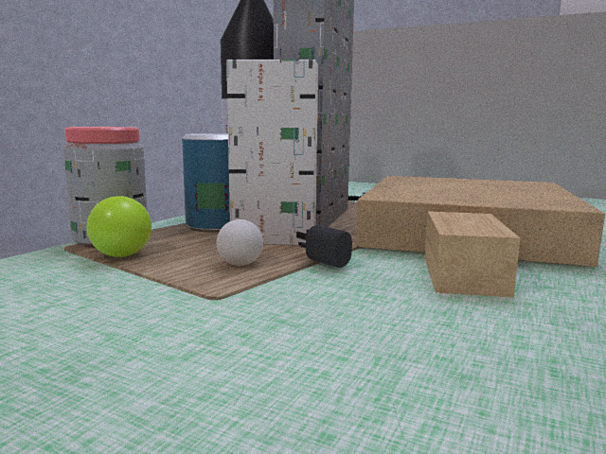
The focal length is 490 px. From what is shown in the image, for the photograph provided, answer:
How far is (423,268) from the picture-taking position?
0.44 meters

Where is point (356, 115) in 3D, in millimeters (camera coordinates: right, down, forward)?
(114, -238, 1045)

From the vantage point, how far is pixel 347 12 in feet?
2.04

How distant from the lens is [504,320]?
32.9 centimetres

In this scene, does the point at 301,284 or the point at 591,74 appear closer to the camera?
the point at 301,284

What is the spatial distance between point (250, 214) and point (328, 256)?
0.381 feet

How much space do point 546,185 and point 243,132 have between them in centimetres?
39.0

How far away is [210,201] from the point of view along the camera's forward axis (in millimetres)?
551

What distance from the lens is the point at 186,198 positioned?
56.8 cm

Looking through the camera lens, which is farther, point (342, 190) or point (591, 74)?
point (591, 74)

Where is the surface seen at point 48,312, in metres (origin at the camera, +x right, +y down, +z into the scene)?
(-0.173, 0.058, 0.333)

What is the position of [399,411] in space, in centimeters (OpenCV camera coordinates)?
(4.4, 8.5, 22.4)

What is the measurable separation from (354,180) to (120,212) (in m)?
0.70

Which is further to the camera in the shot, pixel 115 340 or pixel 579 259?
pixel 579 259

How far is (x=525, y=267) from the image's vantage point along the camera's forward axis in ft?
1.48

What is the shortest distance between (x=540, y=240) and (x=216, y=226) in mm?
336

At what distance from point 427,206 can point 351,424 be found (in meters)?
0.30

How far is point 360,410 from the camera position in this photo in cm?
22.4

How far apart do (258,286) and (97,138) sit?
8.64 inches

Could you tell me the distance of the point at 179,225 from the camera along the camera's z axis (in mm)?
598

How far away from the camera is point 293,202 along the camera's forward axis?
0.50m

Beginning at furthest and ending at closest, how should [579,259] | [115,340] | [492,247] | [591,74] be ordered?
[591,74]
[579,259]
[492,247]
[115,340]

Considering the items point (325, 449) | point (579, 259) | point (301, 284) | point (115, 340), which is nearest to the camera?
point (325, 449)
